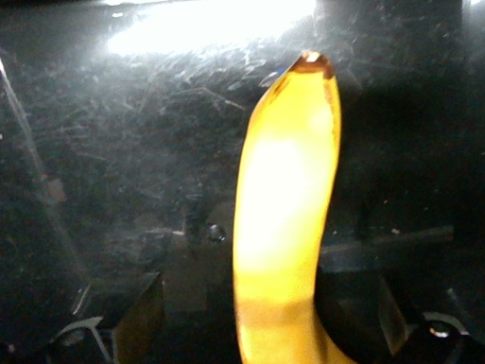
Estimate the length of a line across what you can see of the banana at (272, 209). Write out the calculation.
Physical size: about 3.4 cm
Opposite edges: (234, 212), (328, 207)
Size in pixels = sqrt((328 - 234)^2 + (212 - 207)^2) = 94 px
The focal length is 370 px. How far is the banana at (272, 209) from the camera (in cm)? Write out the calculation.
Depth = focal length * physical size / size in pixels = 370 * 3.4 / 94 = 13.4 cm
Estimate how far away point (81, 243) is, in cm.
17.3
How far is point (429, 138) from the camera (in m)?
0.161
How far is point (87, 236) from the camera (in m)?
0.172
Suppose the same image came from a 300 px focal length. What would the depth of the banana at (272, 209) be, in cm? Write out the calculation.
Depth = focal length * physical size / size in pixels = 300 * 3.4 / 94 = 10.9 cm
